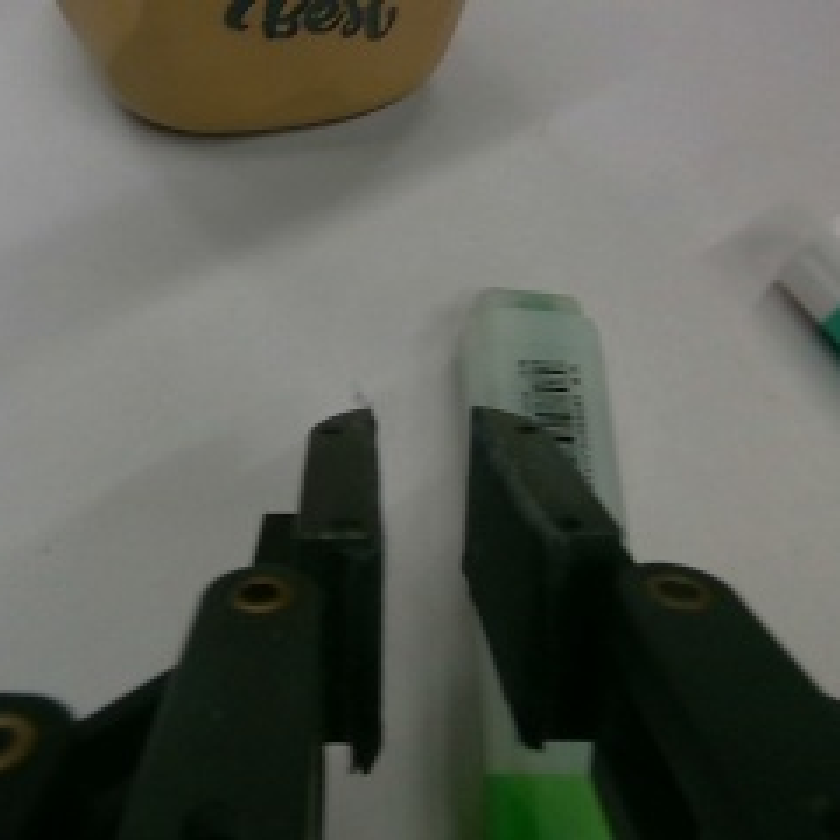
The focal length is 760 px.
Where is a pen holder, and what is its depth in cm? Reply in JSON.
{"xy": [218, 64], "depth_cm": 13.9}
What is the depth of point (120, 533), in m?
0.123
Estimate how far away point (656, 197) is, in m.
0.173
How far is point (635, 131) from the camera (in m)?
0.181
